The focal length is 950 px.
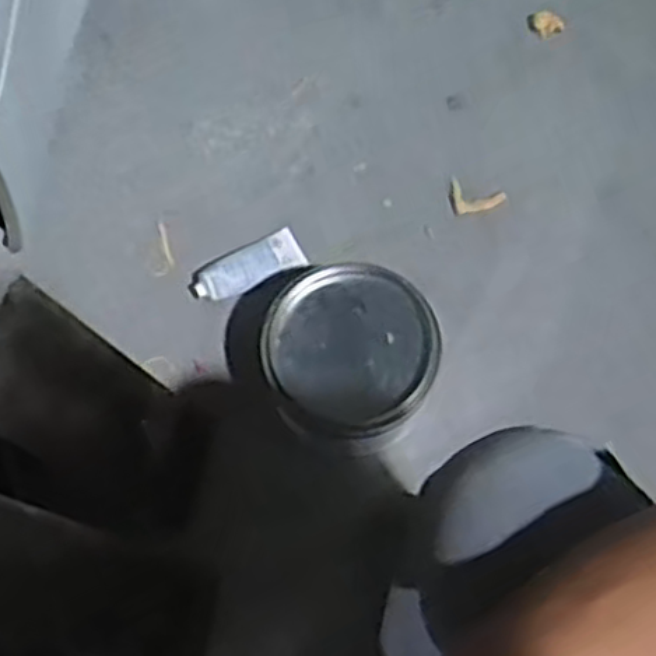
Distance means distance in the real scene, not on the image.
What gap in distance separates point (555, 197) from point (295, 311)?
296mm

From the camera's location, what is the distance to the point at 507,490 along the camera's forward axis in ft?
1.32

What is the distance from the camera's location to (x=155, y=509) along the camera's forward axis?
801mm

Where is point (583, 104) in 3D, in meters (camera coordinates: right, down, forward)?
(0.252, -0.220, 0.940)

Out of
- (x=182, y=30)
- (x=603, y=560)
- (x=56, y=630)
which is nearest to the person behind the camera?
(x=603, y=560)

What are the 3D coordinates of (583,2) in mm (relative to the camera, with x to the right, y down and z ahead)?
(255, -324, 955)

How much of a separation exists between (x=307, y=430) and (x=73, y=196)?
1.097ft

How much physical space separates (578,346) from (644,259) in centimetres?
10.2

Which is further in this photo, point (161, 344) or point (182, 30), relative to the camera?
point (182, 30)

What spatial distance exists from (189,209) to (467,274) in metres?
0.28

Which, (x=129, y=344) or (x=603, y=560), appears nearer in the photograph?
(x=603, y=560)

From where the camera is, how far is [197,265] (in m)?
0.92

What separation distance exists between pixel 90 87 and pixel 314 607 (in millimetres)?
568

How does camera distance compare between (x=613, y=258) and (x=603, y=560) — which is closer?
(x=603, y=560)

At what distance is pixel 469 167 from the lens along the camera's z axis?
94.0cm

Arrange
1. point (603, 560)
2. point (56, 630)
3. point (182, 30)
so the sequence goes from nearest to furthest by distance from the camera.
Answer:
point (603, 560) < point (56, 630) < point (182, 30)

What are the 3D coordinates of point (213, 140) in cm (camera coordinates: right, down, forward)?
(-11.5, -18.7, 96.5)

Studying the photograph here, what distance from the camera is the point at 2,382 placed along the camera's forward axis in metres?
0.61

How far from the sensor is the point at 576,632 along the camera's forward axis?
320 mm

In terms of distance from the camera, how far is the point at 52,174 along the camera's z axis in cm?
93.3

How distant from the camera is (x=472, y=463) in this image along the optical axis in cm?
41.4

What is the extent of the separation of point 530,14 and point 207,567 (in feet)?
2.07

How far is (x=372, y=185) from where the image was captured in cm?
94.6
